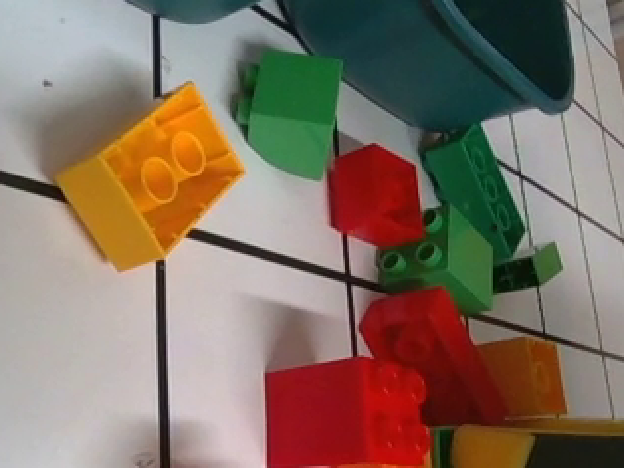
<question>Asked to hand over the left-hand one of the two as seen in the picture, which would you give, the green block located at x=288, y=104 or the yellow lego located at x=141, y=193?</question>
<answer>the yellow lego</answer>
<question>If a laser pointer's dot moved from the yellow lego located at x=141, y=193 to the green block located at x=288, y=104 on a screen displaying this picture, would it travel right or left?</question>
<answer>right</answer>
<question>Sweeping your gaze up the frame from its lower edge, which would you notice first, the yellow lego located at x=141, y=193 or the green block located at x=288, y=104?</question>
<answer>the yellow lego</answer>
